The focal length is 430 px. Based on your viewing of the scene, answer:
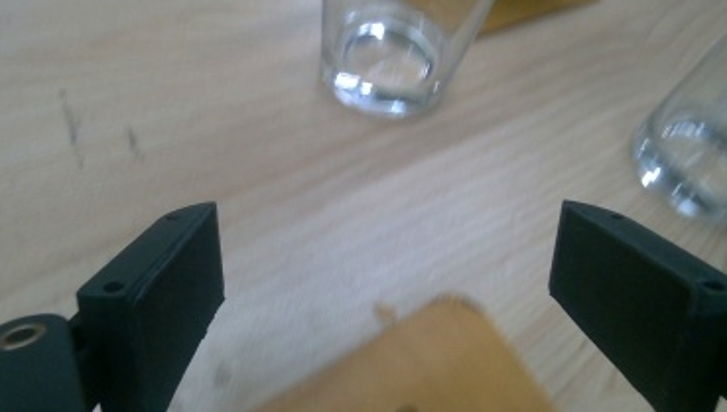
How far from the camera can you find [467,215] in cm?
18.1

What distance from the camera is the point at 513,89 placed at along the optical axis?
22.2 centimetres

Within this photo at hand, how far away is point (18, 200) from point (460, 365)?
0.553ft

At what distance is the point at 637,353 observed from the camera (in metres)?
0.08

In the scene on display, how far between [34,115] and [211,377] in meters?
0.13

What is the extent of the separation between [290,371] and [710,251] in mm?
184

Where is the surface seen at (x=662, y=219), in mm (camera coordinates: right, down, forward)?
(133, 6, 195)

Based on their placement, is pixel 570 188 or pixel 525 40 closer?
pixel 570 188

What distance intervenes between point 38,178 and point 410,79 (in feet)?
0.53

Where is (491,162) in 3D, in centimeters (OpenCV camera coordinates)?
(5.8, -2.0, 19.6)

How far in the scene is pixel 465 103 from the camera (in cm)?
21.2

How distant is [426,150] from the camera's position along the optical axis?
0.19m

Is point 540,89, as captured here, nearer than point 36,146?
No

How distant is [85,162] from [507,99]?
0.19 metres

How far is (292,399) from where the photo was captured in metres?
0.13

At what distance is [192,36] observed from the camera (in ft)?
0.67

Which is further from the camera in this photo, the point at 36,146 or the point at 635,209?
the point at 635,209

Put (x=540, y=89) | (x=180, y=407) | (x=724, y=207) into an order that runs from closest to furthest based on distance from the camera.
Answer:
(x=180, y=407)
(x=724, y=207)
(x=540, y=89)

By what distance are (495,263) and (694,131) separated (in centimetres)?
11.8

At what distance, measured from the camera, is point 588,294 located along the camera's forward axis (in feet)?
0.30

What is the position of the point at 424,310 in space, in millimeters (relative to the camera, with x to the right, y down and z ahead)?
(21, 36, 150)

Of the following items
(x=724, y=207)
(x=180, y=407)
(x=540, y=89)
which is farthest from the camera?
(x=540, y=89)

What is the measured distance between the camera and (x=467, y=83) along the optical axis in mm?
219
